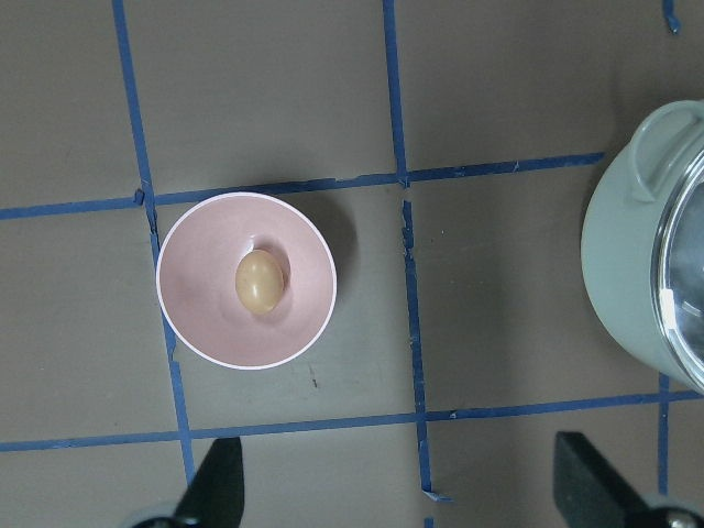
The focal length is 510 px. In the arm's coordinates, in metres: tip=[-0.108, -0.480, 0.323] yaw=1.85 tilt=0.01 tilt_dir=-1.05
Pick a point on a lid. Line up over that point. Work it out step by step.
Lid: at (685, 275)
Where the gripper would land: (374, 285)
Gap right in the image ~ 0.267 m
Gap up in the image ~ 0.011 m
Image right, in the arm's axes = (cos(yaw), sin(yaw)) = (cos(1.85), sin(1.85)) = (-0.276, 0.961)
Image up, in the arm's axes = (-sin(yaw), cos(yaw)) = (-0.961, -0.276)
Move = gap right * image right + gap up * image up = 0.267 * (-0.276, 0.961) + 0.011 * (-0.961, -0.276) = (-0.084, 0.254) m
Target = tip + move = (-0.108, -0.480) + (-0.084, 0.254) = (-0.192, -0.226) m
Length of the move = sqrt((-0.084)**2 + 0.254**2) = 0.268 m
Lined up before moving (within 0.02 m)? 0.268 >= 0.02, so no
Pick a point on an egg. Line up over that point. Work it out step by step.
Egg: at (260, 275)
Where the gripper would land: (374, 285)
Gap right in the image ~ -0.102 m
Gap up in the image ~ 0.017 m
Image right, in the arm's axes = (cos(yaw), sin(yaw)) = (cos(1.85), sin(1.85)) = (-0.276, 0.961)
Image up, in the arm's axes = (-sin(yaw), cos(yaw)) = (-0.961, -0.276)
Move = gap right * image right + gap up * image up = -0.102 * (-0.276, 0.961) + 0.017 * (-0.961, -0.276) = (0.012, -0.103) m
Target = tip + move = (-0.108, -0.480) + (0.012, -0.103) = (-0.096, -0.583) m
Length of the move = sqrt(0.012**2 + (-0.103)**2) = 0.104 m
Lined up before moving (within 0.02 m)? 0.104 >= 0.02, so no
